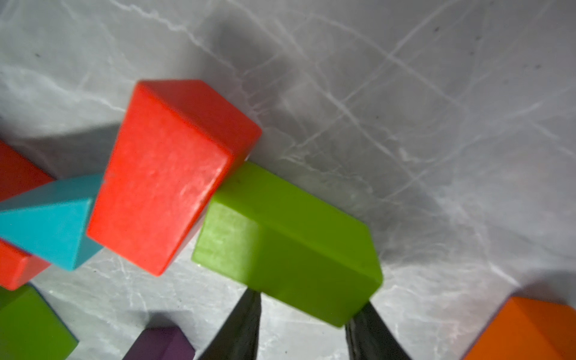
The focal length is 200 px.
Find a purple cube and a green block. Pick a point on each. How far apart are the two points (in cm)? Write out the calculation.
Purple cube: pixel (160, 343), depth ~ 13.3 cm
Green block: pixel (279, 240), depth ~ 6.6 cm
Gap in the image plane ~ 11.7 cm
Depth gap = 13.3 - 6.6 = 6.7 cm
Total distance = sqrt(gap in the image plane**2 + depth gap**2) = sqrt(11.7**2 + 6.7**2) = 13.5 cm
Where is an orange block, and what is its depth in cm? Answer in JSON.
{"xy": [531, 330], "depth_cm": 8.9}
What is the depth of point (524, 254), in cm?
9.2
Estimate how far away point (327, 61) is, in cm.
7.1
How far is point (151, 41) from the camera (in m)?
0.07
